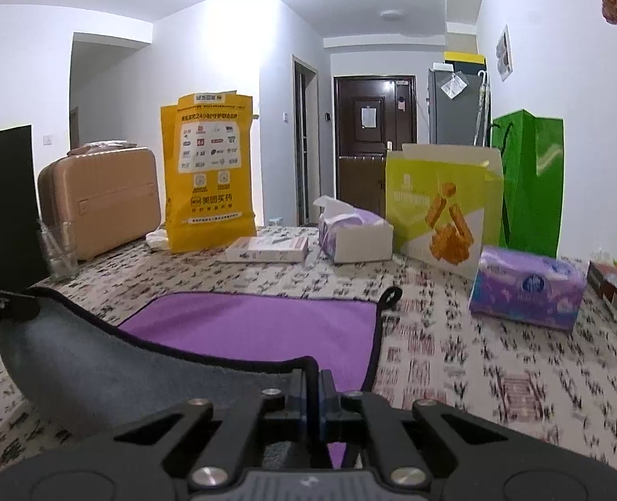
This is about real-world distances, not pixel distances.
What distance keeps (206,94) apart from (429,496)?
64.5 cm

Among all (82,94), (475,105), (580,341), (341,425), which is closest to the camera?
(341,425)

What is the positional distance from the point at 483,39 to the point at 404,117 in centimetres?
205.0

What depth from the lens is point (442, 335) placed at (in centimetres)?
31.8

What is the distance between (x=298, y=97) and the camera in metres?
3.82

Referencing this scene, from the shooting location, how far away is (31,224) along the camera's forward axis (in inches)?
19.87

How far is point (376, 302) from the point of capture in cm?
38.1

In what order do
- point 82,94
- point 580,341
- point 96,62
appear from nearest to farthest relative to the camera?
point 580,341
point 96,62
point 82,94

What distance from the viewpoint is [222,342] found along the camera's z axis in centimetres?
31.2

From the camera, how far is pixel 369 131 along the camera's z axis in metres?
4.72

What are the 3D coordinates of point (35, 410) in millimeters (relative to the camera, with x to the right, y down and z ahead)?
(-243, 128, 198)

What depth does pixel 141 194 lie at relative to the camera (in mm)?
773

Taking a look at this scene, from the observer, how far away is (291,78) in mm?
3400

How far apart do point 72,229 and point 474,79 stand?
321.4 cm

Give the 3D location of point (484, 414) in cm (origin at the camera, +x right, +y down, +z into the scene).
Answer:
(13.1, 11.7, 20.3)

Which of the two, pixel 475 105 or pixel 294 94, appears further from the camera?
pixel 294 94

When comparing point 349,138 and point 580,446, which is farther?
point 349,138

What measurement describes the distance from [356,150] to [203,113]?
4532 millimetres

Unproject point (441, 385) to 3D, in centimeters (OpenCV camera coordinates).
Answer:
(10.9, 10.7, 24.3)

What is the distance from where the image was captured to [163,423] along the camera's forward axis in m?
0.07

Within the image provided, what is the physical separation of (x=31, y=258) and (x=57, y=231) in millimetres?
91

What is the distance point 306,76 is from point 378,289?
4.25 metres

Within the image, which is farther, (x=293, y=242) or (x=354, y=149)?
(x=354, y=149)
